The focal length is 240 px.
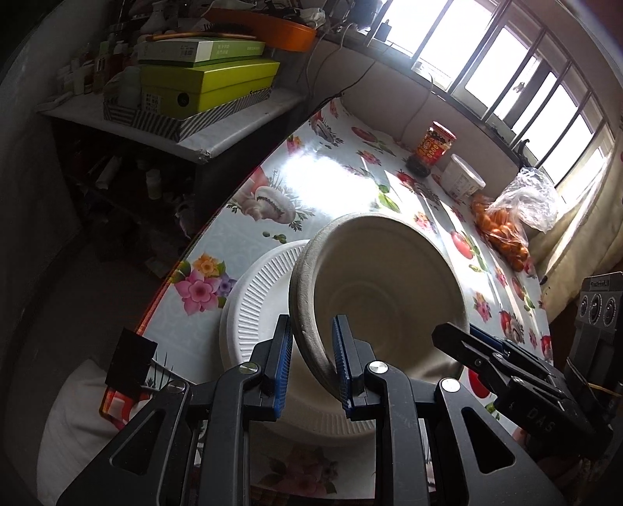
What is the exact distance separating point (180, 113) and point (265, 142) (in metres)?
0.27

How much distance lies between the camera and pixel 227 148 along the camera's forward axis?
33.8 cm

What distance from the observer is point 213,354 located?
0.531 ft

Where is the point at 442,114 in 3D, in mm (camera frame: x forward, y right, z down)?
(531, 394, -436)

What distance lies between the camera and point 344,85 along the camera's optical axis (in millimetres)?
550

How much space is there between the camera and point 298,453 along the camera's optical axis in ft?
0.45

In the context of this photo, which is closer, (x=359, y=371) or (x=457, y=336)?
(x=359, y=371)

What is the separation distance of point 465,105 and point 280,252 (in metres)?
0.76

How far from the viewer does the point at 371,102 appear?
570 millimetres

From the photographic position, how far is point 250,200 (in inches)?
9.98

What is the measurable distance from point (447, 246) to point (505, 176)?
53.9cm

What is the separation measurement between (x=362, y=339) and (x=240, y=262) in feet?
0.42

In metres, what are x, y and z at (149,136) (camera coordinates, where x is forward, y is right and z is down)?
(0.281, -0.258, -0.202)

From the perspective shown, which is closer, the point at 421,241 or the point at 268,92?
the point at 421,241

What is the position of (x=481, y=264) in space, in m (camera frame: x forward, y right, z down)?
(0.394, 0.348, 0.006)

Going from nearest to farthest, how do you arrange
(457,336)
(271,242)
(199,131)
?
(457,336) < (271,242) < (199,131)

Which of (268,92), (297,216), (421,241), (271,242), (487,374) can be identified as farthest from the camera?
(268,92)

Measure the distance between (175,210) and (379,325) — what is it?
55.8 centimetres

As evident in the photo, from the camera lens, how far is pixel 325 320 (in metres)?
0.16

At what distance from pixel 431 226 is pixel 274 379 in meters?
0.40

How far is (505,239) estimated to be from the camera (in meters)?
0.45

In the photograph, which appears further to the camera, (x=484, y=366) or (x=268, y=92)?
(x=268, y=92)

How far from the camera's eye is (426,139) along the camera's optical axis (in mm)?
447
